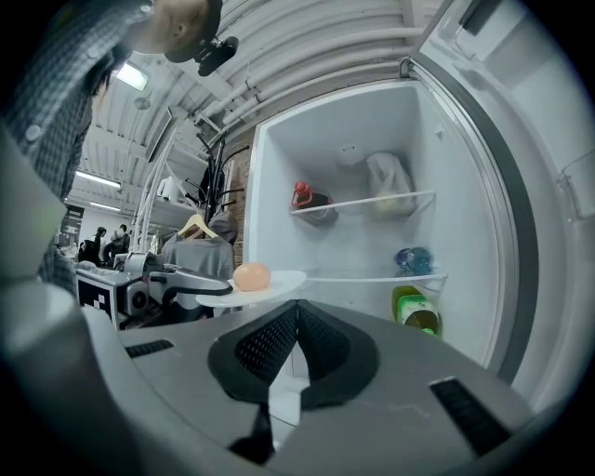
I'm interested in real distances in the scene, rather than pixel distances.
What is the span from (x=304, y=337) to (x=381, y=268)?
0.555m

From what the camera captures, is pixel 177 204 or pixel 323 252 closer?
pixel 323 252

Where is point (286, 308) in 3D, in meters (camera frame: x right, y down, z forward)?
(-0.008, 0.053, 0.094)

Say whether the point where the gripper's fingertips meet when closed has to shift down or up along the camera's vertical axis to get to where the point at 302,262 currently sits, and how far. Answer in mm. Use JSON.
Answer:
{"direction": "down", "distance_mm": 45}

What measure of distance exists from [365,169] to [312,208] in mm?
308

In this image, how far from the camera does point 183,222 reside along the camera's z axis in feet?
4.112

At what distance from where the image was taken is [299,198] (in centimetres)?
40.2

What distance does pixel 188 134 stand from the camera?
1.296 m

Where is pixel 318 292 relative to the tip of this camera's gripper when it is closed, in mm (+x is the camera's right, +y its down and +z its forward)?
(97, 209, 500)

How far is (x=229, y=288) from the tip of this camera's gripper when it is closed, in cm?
10.5

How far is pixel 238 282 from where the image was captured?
0.180 meters

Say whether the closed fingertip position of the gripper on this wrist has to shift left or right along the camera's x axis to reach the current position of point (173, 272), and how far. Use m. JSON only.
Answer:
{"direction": "left", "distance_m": 0.154}

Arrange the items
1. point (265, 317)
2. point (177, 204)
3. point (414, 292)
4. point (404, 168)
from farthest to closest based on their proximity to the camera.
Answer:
point (177, 204)
point (404, 168)
point (414, 292)
point (265, 317)

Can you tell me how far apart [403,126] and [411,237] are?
0.392 meters

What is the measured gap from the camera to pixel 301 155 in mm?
462

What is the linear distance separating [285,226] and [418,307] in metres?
0.401

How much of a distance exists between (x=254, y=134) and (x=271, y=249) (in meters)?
1.514

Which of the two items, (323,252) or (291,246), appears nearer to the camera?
(291,246)

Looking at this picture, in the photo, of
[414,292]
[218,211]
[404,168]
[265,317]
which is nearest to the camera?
[265,317]

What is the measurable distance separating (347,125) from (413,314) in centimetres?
51.0

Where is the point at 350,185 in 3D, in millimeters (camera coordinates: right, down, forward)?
(241, -226, 609)

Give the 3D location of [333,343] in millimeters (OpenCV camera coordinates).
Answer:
(20, 62, 67)

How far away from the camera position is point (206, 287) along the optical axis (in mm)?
153

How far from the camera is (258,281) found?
18.2 cm

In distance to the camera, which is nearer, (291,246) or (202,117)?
(291,246)

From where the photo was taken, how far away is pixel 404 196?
29.9cm

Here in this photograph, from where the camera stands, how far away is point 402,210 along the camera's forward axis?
0.423 metres
